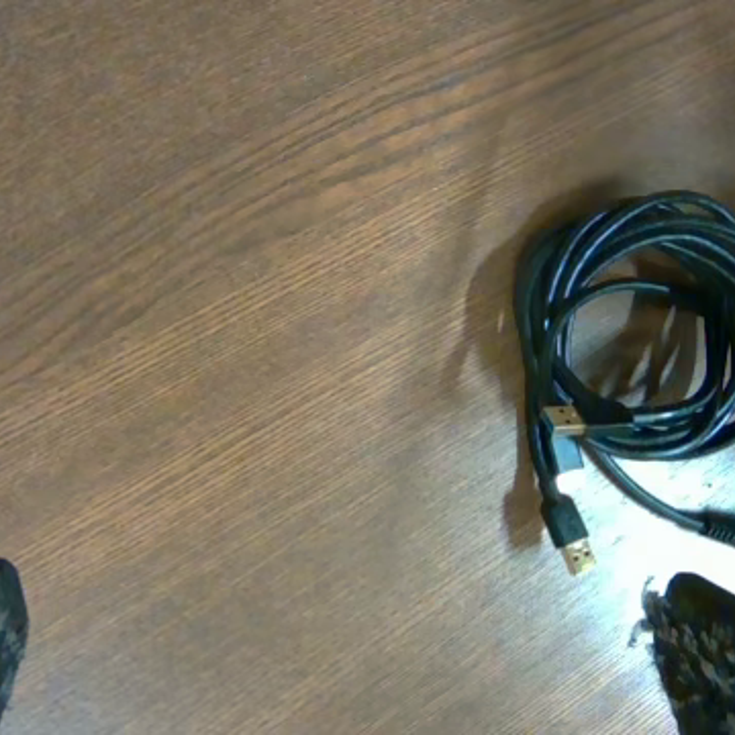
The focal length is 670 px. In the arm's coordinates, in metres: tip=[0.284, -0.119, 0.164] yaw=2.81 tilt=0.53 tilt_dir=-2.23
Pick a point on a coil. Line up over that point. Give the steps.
Coil: at (660, 329)
Going straight down, the gripper lands at: (268, 470)
Offset right in the image ≈ 0.180 m
Offset up in the image ≈ 0.064 m
Image right, in the arm's axes = (cos(yaw), sin(yaw)) = (cos(2.81), sin(2.81)) = (-0.946, 0.326)
Image up, in the arm's axes = (-sin(yaw), cos(yaw)) = (-0.326, -0.946)
Move = offset right × image right + offset up × image up = 0.180 × (-0.946, 0.326) + 0.064 × (-0.326, -0.946) = (-0.191, -0.002) m
Target = tip + move = (0.284, -0.119) + (-0.191, -0.002) = (0.093, -0.121) m
Length of the move = √((-0.191)² + (-0.002)²) = 0.191 m
Lined up already (within 0.02 m)? 0.191 ≥ 0.02, so no
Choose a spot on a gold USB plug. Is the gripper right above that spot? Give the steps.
Gold USB plug: at (576, 552)
Going straight down, the gripper lands at: (268, 470)
Offset right in the image ≈ 0.129 m
Offset up in the image ≈ -0.034 m
Image right, in the arm's axes = (cos(yaw), sin(yaw)) = (cos(2.81), sin(2.81)) = (-0.946, 0.326)
Image up, in the arm's axes = (-sin(yaw), cos(yaw)) = (-0.326, -0.946)
Move = offset right × image right + offset up × image up = 0.129 × (-0.946, 0.326) + (-0.034) × (-0.326, -0.946) = (-0.111, 0.074) m
Target = tip + move = (0.284, -0.119) + (-0.111, 0.074) = (0.173, -0.045) m
Length of the move = √((-0.111)² + 0.074²) = 0.133 m
Lined up (within 0.02 m)? 0.133 ≥ 0.02, so no
